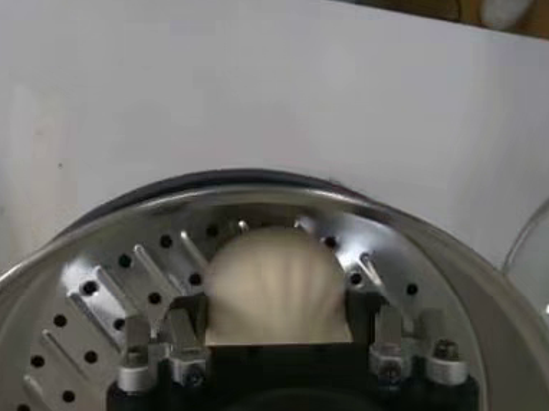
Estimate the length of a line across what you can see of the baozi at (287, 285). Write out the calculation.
True size: about 7.1 cm
Endpoints: (206, 287), (345, 284)
Size in the image = sqrt((345 - 206)^2 + (287 - 284)^2) = 139 px
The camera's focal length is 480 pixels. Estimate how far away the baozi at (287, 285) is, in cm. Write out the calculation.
Distance from the camera = focal length * true size / size in the image = 480 * 7.1 / 139 = 24.5 cm
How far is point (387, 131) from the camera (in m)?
0.403
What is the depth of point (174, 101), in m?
0.380
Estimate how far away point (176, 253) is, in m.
0.244
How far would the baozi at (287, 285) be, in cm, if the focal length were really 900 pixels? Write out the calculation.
Distance from the camera = focal length * true size / size in the image = 900 * 7.1 / 139 = 46.0 cm
